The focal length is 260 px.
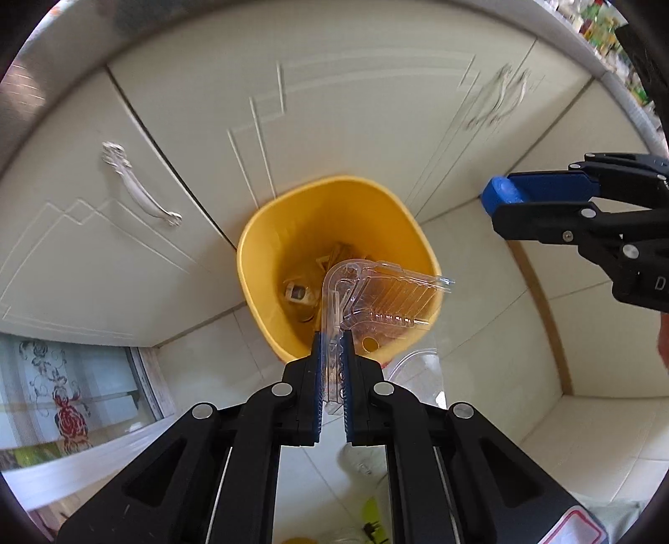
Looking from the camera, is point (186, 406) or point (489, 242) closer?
point (186, 406)

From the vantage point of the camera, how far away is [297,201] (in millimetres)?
316

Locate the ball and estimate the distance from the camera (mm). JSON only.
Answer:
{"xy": [500, 196], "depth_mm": 100}

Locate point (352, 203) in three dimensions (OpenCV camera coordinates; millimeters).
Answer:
(28, -101, 352)

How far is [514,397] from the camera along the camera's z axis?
0.701 metres

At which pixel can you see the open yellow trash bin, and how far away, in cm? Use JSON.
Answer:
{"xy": [268, 234], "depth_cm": 33.8}

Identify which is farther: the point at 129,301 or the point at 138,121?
the point at 129,301

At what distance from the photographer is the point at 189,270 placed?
1.190 feet

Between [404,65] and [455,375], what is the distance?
2.717 feet

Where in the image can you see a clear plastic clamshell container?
(379, 295)

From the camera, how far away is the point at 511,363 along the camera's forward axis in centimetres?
73.3

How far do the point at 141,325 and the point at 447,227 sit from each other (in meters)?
0.966

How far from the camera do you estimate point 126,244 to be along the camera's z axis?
221mm

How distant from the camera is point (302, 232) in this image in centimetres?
39.6

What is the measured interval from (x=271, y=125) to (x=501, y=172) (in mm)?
751

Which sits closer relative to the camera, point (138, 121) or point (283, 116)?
point (138, 121)

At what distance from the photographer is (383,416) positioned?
0.070 m

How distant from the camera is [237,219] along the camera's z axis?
1.018 ft

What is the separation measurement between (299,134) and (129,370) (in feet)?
2.784

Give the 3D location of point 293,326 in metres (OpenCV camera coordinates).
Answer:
(-0.068, 0.091, 0.439)
